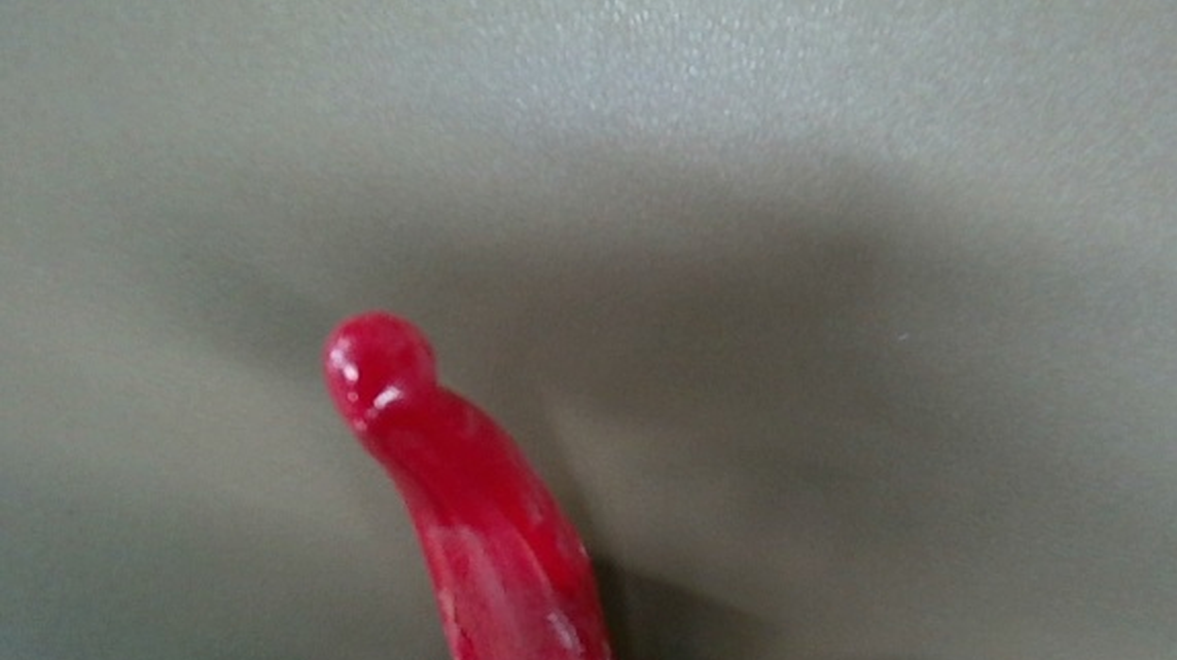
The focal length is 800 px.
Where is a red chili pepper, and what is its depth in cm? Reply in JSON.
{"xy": [505, 554], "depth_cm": 11.6}
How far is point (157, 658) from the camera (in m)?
0.150
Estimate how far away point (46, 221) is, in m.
0.123
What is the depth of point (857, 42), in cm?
11.0
